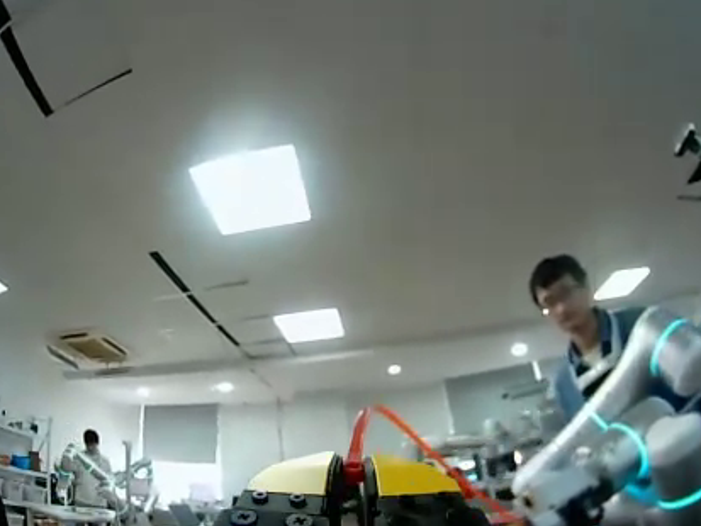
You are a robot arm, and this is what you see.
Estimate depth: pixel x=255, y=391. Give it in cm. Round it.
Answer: Approx. 491 centimeters.
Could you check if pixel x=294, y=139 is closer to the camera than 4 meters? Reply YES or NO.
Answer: YES.
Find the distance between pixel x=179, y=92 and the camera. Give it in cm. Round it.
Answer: Approx. 139 centimeters.
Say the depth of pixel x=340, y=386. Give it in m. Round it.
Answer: Approx. 4.98 meters.
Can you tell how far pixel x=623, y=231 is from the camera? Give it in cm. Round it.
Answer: Approx. 267 centimeters.
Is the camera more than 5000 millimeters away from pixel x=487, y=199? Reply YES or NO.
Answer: NO.
